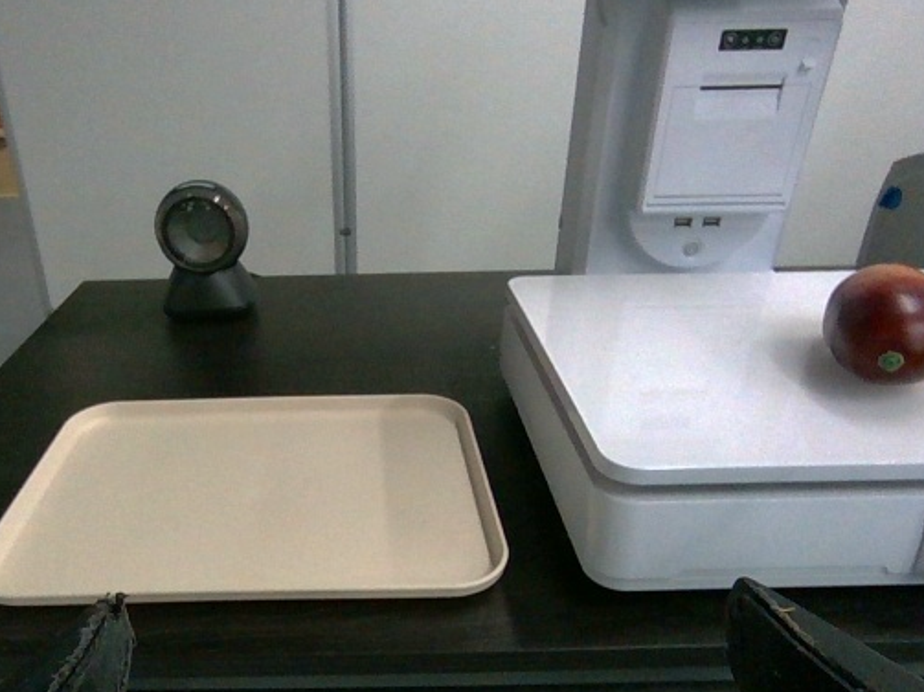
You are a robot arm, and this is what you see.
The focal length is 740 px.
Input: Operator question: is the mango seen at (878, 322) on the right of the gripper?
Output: Yes
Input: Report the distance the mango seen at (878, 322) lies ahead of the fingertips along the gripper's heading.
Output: 0.289 meters
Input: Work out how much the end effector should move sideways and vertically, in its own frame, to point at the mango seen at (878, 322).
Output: Right by 0.268 meters, down by 0.075 meters
